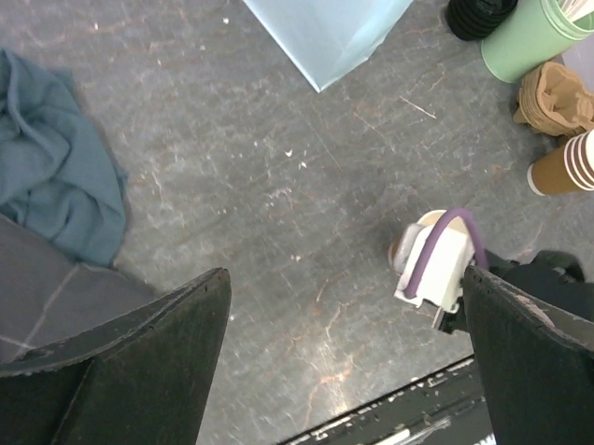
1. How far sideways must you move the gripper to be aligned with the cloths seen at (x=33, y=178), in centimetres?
31 left
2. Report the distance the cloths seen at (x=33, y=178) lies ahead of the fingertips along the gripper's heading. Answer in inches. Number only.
8
